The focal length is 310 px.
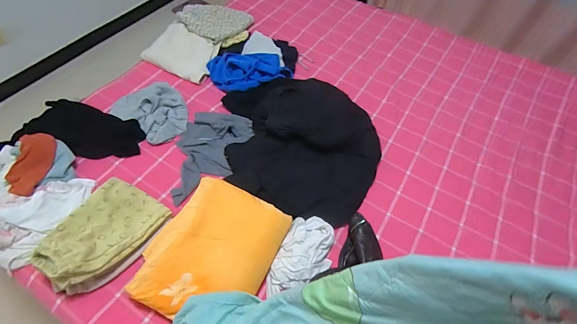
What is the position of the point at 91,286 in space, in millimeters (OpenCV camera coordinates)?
(-511, 323, 812)

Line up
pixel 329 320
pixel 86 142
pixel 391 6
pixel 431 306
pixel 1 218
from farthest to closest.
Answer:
pixel 391 6 → pixel 86 142 → pixel 1 218 → pixel 329 320 → pixel 431 306

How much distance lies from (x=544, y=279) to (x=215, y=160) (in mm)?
917

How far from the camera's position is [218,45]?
1.316 metres

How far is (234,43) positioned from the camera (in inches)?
53.45

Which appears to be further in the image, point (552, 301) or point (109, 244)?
point (109, 244)

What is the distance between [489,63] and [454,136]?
475 millimetres

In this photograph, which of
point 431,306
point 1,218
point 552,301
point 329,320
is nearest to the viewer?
point 552,301

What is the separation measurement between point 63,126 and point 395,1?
6.881 feet

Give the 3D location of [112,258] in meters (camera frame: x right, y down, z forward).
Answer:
(-0.449, 0.247, 0.799)

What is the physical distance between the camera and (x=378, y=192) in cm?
105.1

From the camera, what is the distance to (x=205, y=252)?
0.810m

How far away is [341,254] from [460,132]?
0.683 meters

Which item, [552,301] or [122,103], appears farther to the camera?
[122,103]

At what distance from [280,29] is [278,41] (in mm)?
121

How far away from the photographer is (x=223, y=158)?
1049 millimetres

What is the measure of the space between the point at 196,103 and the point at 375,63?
31.09 inches

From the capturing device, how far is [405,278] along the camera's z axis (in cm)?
38.6

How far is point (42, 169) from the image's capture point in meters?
0.953

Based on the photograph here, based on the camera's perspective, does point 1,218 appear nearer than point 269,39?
Yes

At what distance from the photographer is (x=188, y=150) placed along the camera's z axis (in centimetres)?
107.5

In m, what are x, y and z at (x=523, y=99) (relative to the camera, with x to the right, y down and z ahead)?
(0.970, -0.259, 1.292)

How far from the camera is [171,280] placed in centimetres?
77.2
